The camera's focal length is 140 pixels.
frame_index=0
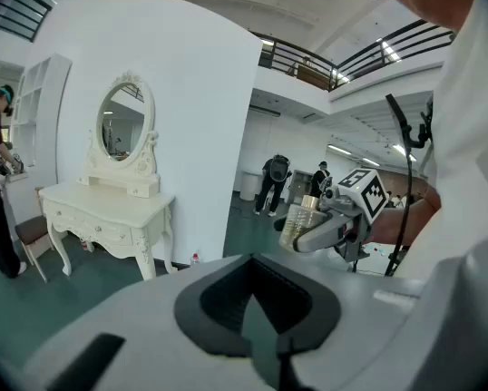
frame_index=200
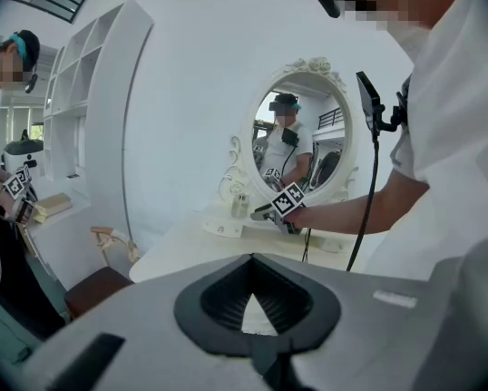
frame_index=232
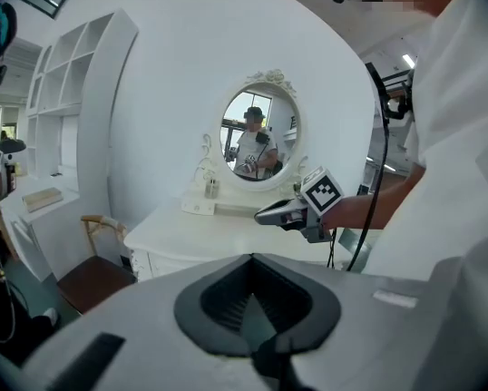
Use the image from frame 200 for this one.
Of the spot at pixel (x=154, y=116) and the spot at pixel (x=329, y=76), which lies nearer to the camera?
The spot at pixel (x=329, y=76).
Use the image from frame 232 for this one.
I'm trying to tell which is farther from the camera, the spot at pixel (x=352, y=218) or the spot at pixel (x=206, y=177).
The spot at pixel (x=206, y=177).
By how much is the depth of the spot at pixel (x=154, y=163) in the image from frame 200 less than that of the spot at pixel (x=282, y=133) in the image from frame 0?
291 cm.
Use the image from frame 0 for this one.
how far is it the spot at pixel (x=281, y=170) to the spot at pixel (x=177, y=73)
About 279 cm.
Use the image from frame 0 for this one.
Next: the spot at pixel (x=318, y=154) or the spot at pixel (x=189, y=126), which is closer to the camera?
The spot at pixel (x=189, y=126).
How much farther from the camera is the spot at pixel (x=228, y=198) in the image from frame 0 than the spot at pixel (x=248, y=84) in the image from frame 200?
56 cm.
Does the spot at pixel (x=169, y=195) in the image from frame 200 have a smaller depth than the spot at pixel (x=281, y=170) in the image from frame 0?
Yes.
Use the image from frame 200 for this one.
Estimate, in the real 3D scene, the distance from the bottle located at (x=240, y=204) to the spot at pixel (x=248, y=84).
About 60 cm.
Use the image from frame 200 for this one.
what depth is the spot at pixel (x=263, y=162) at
About 66 cm.
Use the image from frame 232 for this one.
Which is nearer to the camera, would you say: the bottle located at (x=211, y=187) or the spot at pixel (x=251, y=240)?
The spot at pixel (x=251, y=240).
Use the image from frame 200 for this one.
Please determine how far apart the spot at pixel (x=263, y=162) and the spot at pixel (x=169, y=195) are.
About 58 cm.
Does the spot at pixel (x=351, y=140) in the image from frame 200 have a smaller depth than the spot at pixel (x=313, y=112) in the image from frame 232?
Yes.
